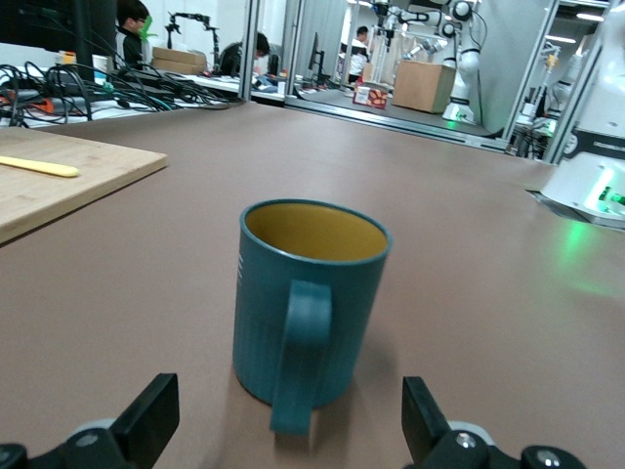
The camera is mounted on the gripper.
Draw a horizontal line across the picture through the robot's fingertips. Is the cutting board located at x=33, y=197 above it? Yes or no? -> yes
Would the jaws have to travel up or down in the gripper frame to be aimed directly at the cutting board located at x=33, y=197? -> up
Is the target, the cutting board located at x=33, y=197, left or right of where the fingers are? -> left
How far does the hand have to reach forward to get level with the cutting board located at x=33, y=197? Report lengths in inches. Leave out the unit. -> 7.7
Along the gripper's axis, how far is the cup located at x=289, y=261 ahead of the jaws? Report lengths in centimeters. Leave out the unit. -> 0.6
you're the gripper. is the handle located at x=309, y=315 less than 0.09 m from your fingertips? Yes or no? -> yes
